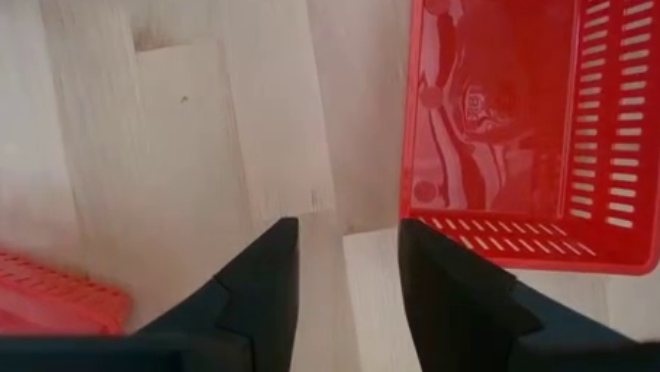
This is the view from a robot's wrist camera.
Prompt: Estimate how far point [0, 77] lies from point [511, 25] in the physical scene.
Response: 27.8cm.

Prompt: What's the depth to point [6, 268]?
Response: 22.7cm.

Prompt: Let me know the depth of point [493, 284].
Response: 7.9cm.

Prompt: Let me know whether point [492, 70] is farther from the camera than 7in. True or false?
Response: True.

